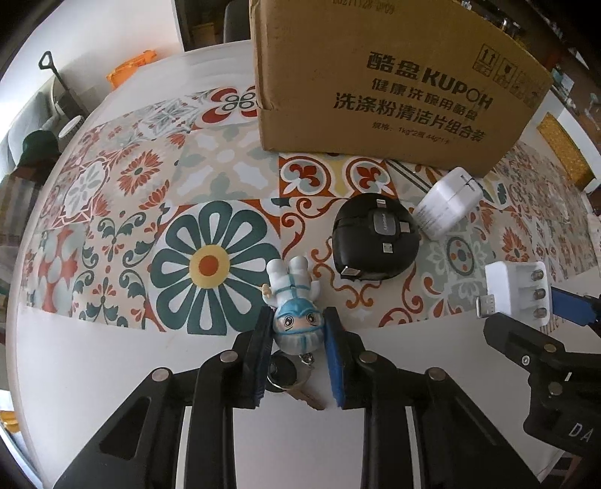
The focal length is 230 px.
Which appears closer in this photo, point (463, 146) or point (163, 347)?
point (163, 347)

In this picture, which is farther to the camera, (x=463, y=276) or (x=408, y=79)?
(x=463, y=276)

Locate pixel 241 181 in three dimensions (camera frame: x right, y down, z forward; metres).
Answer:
(-0.043, -0.056, 0.165)

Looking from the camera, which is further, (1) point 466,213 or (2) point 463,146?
(2) point 463,146

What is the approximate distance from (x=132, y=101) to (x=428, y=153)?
1.396ft

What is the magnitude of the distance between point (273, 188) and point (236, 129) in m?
0.087

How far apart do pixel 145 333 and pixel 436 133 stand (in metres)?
0.255

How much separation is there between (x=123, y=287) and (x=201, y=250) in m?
0.067

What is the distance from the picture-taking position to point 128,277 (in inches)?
5.21

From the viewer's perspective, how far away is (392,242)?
0.392 feet

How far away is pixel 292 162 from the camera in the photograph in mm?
173

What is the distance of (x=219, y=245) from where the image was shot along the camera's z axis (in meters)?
0.144

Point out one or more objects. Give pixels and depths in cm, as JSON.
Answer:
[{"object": "patterned tablecloth", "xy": [124, 211], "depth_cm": 15.4}, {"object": "figurine keychain", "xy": [297, 301], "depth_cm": 10.8}]

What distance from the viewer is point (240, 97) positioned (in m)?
0.219

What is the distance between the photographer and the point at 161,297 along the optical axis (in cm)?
12.9

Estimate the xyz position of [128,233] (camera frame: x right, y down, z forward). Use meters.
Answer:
(-0.134, -0.018, 0.146)

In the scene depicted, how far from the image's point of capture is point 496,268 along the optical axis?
92mm

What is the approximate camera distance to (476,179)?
0.184 meters
